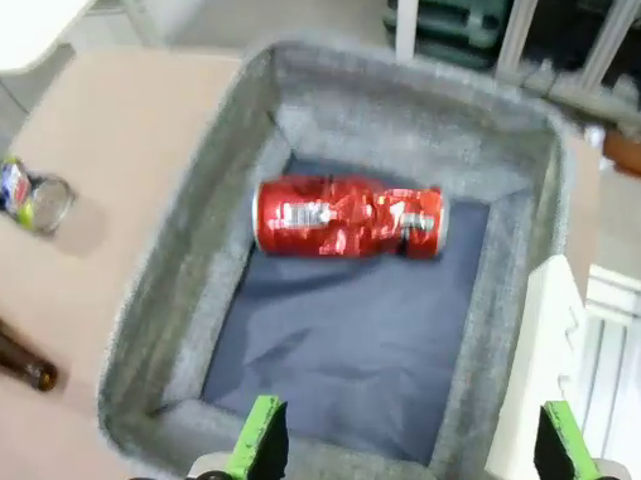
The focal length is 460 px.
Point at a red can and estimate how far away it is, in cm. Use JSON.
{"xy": [351, 218], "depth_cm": 30.1}
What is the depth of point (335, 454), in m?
0.285
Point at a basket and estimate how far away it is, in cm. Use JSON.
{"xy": [153, 328], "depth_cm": 24.9}
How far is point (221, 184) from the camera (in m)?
0.291
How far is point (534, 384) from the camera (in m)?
0.232
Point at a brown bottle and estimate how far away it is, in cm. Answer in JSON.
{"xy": [11, 355], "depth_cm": 27.4}
